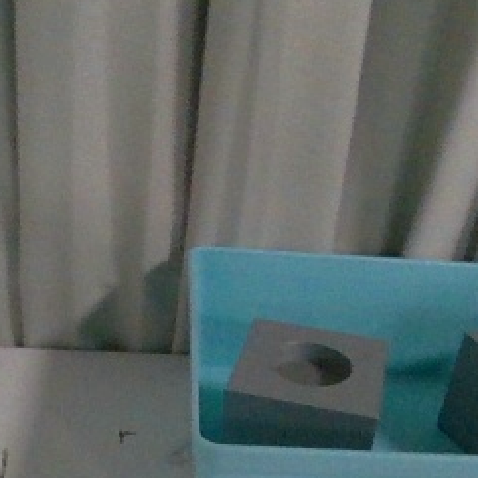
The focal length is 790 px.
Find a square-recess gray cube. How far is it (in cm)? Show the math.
Position in the image: (309, 384)
Endpoints: (229, 379), (382, 398)
Size in pixels = √((382 − 229)² + (398 − 379)²) = 154 px
Real size ≈ 8.7 cm
Depth = focal length × real size / size in pixels = 790 × 8.7 / 154 = 44.6 cm
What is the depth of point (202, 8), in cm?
50.2
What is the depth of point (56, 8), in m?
0.482
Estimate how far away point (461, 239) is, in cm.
59.6
